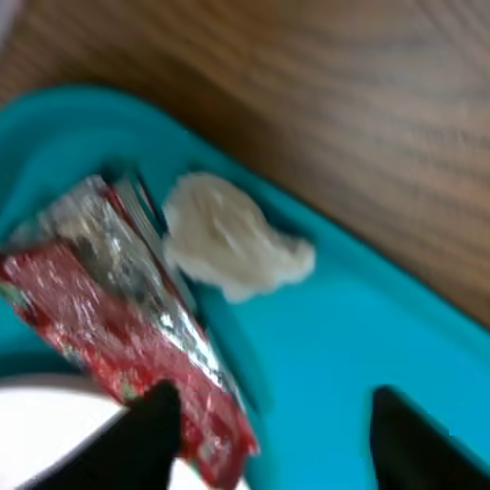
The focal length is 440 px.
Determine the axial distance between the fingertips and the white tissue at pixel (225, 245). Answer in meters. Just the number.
0.062
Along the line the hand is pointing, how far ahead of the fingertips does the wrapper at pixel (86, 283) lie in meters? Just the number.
0.060
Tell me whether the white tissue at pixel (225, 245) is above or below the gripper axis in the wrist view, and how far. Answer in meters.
0.007 up
